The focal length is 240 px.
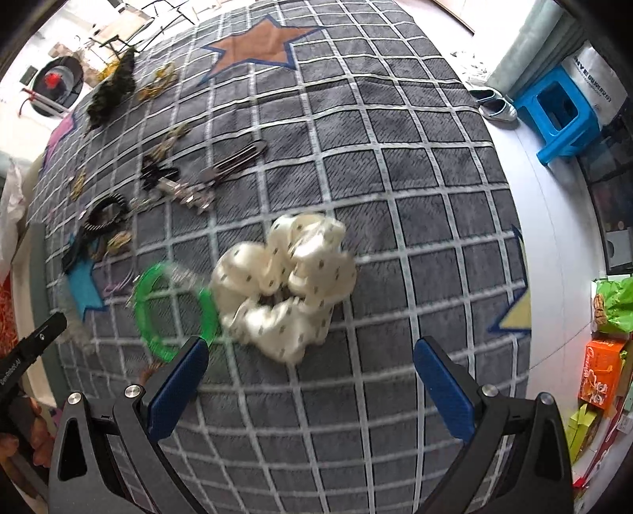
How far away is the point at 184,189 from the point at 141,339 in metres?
0.134

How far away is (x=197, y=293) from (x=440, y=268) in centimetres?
16.9

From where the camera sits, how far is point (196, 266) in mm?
168

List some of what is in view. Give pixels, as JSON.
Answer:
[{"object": "green bangle", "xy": [174, 308]}, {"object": "cream scrunchie", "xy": [289, 285]}]

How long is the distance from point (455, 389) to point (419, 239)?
106 millimetres

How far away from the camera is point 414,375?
0.146 meters

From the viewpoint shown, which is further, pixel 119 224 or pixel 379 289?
pixel 119 224

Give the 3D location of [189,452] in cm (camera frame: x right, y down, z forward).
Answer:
(-11.3, 17.2, 16.0)

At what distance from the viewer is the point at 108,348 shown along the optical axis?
0.176 metres

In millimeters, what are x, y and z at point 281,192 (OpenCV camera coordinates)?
(-20, -54, 163)

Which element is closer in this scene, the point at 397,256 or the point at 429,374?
the point at 429,374

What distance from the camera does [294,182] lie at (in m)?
0.163

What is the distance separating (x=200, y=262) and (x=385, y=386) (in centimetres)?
15.9

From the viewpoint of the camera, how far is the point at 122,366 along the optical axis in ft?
0.566

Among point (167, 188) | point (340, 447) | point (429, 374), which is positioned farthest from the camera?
point (167, 188)

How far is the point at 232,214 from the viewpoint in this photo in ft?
0.545

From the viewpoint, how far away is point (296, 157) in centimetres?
16.5

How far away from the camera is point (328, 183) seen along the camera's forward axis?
16.0 cm
